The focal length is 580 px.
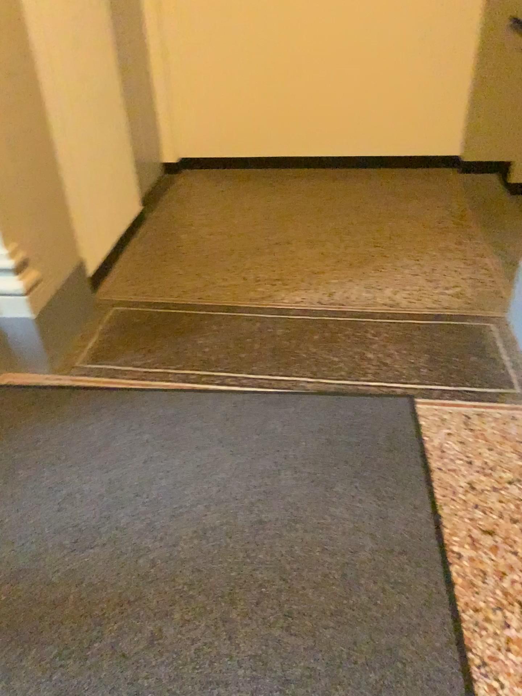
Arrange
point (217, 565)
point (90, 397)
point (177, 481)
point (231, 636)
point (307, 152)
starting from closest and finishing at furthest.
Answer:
1. point (231, 636)
2. point (217, 565)
3. point (177, 481)
4. point (90, 397)
5. point (307, 152)

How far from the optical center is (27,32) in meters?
2.37

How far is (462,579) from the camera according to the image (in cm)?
158

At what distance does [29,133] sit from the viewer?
2.32m

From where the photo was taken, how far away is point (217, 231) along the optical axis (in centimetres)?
365

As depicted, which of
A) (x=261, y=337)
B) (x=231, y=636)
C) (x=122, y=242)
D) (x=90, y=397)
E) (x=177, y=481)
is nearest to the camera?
(x=231, y=636)

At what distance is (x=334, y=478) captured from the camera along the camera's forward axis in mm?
1897

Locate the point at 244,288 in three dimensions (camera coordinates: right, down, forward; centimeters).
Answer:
(-8, -27, 301)

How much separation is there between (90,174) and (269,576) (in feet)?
7.60

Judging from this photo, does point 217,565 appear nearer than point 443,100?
Yes

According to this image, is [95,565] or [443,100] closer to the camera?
[95,565]

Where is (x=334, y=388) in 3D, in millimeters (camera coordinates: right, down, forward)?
(295, 191, 2291)

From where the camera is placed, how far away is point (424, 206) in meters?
3.86

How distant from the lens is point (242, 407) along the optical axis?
2.21 m

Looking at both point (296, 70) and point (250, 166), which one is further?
point (250, 166)

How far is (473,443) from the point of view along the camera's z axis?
2012mm

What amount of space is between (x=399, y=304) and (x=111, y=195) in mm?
1813

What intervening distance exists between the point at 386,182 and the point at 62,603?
11.8 feet

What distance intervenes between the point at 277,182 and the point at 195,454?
2.85 m

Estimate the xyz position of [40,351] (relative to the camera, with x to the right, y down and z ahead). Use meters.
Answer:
(-0.91, 0.04, 2.40)

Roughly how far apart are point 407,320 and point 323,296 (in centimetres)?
45

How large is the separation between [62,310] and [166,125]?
2452mm

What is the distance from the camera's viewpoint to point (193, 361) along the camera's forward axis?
248cm
